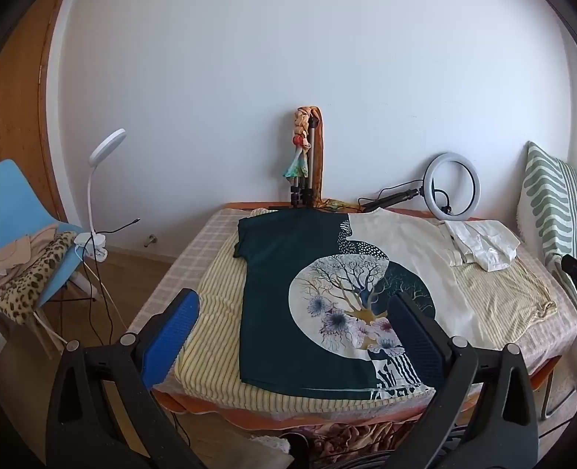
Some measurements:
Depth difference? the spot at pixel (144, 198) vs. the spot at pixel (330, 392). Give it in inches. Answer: Roughly 22.0 inches
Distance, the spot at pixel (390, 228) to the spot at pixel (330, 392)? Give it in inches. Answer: Roughly 19.6 inches
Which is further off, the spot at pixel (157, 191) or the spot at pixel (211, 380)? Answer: The spot at pixel (157, 191)
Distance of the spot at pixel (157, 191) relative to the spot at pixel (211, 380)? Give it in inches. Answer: Roughly 30.2 inches
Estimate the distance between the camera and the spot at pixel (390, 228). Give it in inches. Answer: Roughly 24.4 inches
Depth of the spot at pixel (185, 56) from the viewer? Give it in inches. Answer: Roughly 20.6 inches
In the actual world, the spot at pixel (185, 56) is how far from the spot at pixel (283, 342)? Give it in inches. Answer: Roughly 33.6 inches
